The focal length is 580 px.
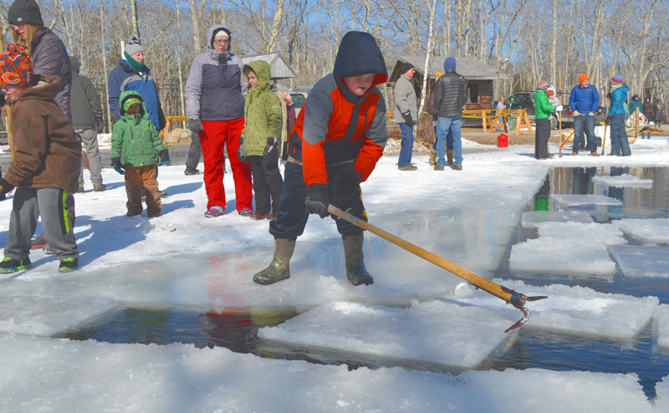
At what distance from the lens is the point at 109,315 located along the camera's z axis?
3.10 m

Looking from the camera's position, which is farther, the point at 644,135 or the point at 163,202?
the point at 644,135

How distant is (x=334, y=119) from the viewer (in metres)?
3.27

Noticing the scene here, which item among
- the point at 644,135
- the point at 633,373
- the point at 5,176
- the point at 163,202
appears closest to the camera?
the point at 633,373

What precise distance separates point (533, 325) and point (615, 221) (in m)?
3.04

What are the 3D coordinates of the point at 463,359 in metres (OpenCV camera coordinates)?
(0.52, 0.62, 2.35)

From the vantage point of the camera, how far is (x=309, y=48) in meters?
53.5

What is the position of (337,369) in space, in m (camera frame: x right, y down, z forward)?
(0.01, 0.63, 2.28)

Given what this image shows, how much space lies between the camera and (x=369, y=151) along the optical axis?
349 centimetres

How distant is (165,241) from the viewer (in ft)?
16.5

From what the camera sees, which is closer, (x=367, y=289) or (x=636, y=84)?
(x=367, y=289)

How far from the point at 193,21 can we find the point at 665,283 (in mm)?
28817

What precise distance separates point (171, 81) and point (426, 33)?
16370 millimetres

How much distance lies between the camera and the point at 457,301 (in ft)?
10.4

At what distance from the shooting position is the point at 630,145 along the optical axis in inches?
689

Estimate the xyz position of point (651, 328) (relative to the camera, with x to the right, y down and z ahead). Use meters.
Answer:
(1.47, 0.57, 2.72)

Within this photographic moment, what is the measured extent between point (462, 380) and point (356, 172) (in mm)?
1665

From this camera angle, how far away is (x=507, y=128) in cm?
2400

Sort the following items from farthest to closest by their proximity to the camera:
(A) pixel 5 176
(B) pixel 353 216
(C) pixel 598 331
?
(A) pixel 5 176 > (B) pixel 353 216 > (C) pixel 598 331

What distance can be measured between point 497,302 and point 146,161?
13.7 ft

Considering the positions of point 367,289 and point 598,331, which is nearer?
point 598,331

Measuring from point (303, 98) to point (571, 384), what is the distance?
15519 mm

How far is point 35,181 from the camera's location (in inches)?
156
